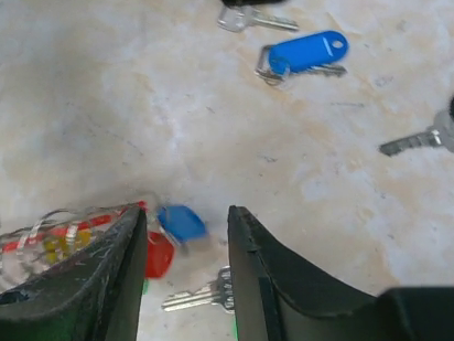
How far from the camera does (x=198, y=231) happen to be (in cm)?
24.6

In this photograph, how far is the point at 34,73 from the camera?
0.965ft

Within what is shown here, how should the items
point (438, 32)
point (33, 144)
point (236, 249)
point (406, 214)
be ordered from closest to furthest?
point (236, 249)
point (406, 214)
point (438, 32)
point (33, 144)

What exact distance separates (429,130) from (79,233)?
0.665 feet

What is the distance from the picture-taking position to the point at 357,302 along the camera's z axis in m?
0.070

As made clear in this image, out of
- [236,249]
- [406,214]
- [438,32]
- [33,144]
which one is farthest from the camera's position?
[33,144]

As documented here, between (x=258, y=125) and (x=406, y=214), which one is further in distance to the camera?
(x=258, y=125)

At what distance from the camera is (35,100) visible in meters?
0.288

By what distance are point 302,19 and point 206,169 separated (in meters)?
0.114

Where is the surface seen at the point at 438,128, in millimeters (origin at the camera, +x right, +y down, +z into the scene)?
(116, -23, 243)

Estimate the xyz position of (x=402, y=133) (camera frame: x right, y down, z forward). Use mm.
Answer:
(98, -20, 246)

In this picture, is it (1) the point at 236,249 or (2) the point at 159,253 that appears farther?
(2) the point at 159,253

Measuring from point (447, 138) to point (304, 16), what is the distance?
4.41 inches

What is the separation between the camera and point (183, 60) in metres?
0.279

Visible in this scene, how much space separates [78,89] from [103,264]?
0.724 ft

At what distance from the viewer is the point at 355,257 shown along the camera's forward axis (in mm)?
232

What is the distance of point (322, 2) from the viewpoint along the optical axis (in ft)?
0.905

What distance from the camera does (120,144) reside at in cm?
27.0

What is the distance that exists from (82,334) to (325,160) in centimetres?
20.2

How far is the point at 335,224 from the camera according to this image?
23.8 cm

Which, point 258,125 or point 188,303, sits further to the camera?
point 258,125

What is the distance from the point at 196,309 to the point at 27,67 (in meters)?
0.204

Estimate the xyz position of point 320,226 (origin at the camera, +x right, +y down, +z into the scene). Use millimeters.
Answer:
(50, 30, 239)
